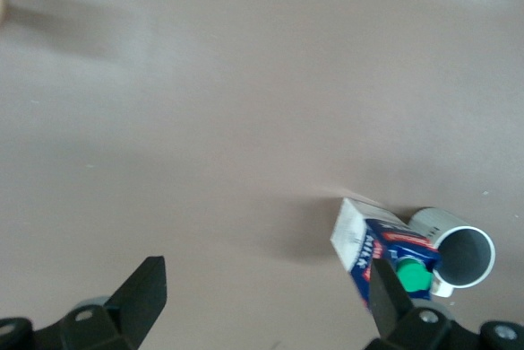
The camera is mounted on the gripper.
<question>my fingertips and the milk near [380, 248]: how far apart in cm?</question>
<answer>around 23.3 centimetres</answer>
<question>With 48 centimetres more along my pointing direction, would I still be short of the cup near [459, 253]? True or false?</question>
<answer>false</answer>
<question>lateral delta fingertips to the cup near [459, 253]
Report lengths in cm.</question>
<answer>25.6 centimetres to the right</answer>
